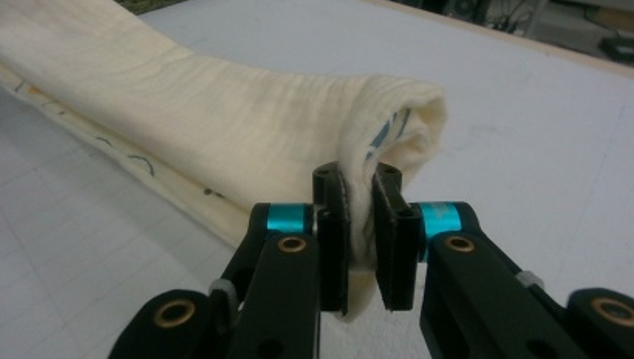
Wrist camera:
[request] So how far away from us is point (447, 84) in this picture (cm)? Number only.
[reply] 28
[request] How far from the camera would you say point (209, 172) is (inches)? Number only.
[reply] 5
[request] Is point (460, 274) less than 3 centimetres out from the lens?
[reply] no
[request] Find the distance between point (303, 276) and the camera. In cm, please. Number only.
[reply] 6
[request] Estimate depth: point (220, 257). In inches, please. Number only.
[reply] 7
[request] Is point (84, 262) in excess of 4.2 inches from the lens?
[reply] yes
